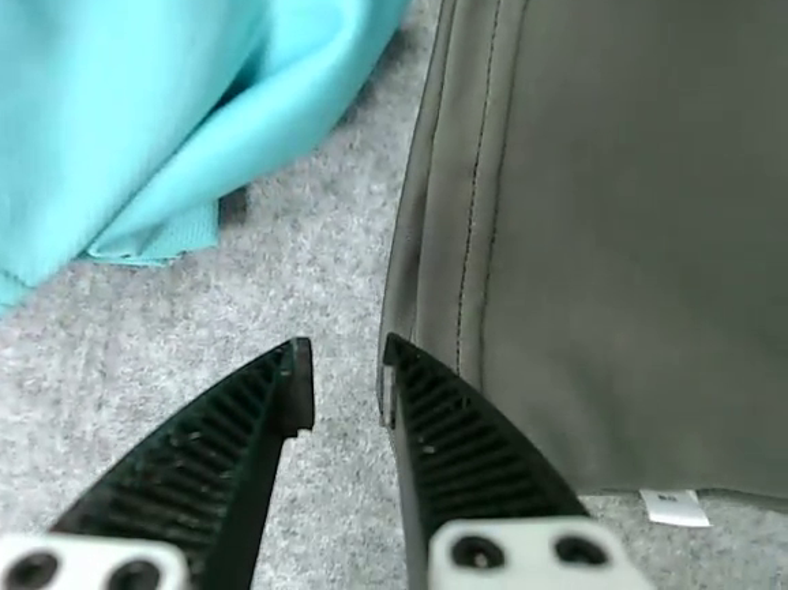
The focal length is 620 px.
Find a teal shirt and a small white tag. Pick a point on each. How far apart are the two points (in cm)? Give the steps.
Teal shirt: pixel (120, 86), depth ≈ 11.5 cm
Small white tag: pixel (675, 506), depth ≈ 18.2 cm
Difference in the image plane ≈ 17.4 cm
Depth difference = 18.2 - 11.5 = 6.7 cm
Total distance = √(difference in the image plane² + depth difference²) = √(17.4² + 6.7²) = 18.6 cm
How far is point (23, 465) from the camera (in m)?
0.19
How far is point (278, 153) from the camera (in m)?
0.14
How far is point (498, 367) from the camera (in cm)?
17.4
